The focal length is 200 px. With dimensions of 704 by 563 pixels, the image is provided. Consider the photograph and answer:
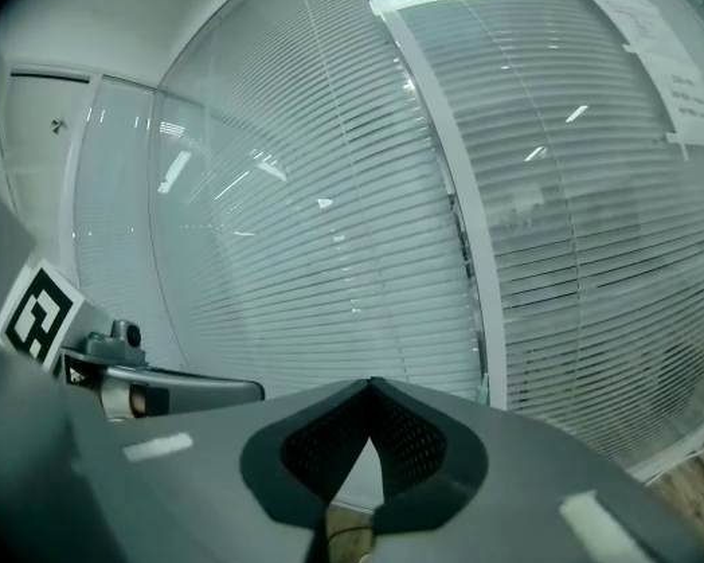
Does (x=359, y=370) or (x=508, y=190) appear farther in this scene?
(x=359, y=370)

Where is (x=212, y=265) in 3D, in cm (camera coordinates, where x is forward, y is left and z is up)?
(57.4, 43.2, 4.8)

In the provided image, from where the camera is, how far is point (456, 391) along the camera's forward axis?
35.3cm

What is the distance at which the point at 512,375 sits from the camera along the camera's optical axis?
29.1 cm

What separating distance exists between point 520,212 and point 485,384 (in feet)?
0.996

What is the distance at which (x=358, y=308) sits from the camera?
40.0cm

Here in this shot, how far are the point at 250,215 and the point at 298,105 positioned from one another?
0.278m

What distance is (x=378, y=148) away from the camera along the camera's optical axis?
32.1 cm

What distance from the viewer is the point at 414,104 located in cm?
27.5

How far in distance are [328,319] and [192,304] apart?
2.027 feet

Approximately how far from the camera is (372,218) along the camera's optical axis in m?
0.353

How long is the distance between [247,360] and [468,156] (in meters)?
0.752

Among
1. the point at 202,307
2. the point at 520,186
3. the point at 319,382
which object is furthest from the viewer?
the point at 202,307

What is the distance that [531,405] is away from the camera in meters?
0.280

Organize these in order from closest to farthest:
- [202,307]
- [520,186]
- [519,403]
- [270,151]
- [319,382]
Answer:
[520,186] → [519,403] → [270,151] → [319,382] → [202,307]

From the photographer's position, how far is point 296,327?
1.562ft

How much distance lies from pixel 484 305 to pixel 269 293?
461 mm

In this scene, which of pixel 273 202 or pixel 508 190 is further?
pixel 273 202

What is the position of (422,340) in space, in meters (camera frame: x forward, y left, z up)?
(0.361, -0.132, -0.113)

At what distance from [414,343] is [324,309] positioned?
0.198m

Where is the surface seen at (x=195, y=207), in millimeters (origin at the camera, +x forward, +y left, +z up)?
(573, 523, 240)

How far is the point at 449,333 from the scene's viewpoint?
339 mm

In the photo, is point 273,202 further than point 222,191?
No
